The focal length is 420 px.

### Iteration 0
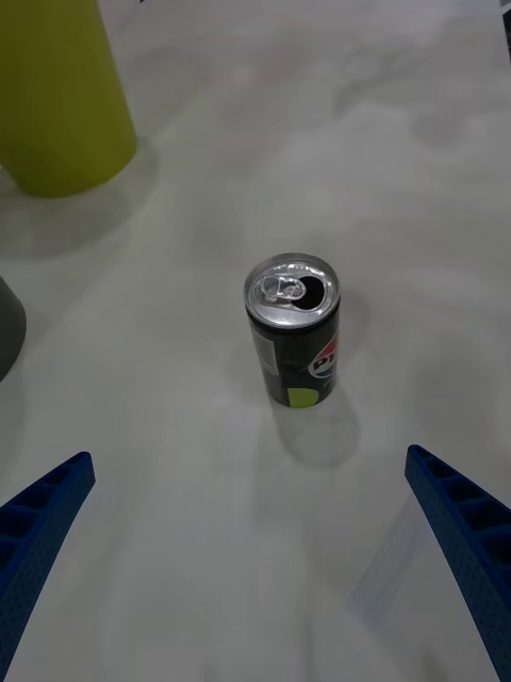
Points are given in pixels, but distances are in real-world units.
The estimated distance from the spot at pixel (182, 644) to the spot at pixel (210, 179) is 413 mm.
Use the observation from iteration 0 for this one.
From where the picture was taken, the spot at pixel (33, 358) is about 357 mm away.
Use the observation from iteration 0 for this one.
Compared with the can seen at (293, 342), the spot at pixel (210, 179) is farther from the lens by 233 mm.

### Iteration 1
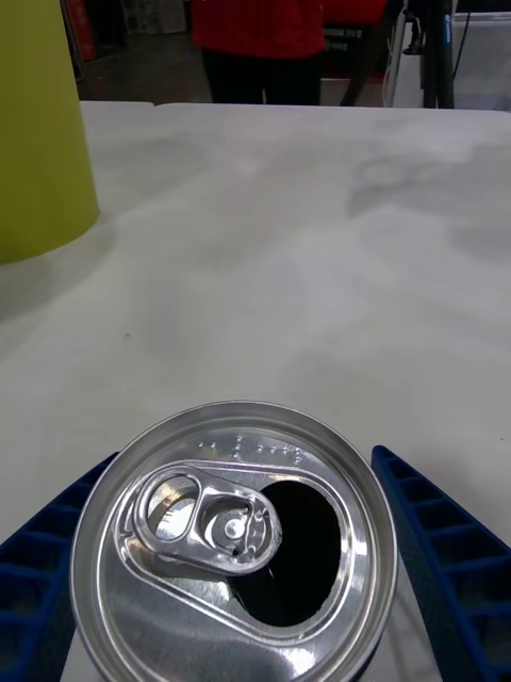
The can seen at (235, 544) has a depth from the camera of 67 mm.
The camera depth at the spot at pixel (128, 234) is 376 mm.
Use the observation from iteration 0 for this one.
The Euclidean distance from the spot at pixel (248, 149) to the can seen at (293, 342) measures 338 mm.
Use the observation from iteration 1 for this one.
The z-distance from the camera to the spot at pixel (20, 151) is 305 mm.
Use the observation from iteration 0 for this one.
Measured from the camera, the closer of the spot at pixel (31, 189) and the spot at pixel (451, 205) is the spot at pixel (451, 205).
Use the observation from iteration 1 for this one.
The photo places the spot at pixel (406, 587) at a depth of 150 mm.
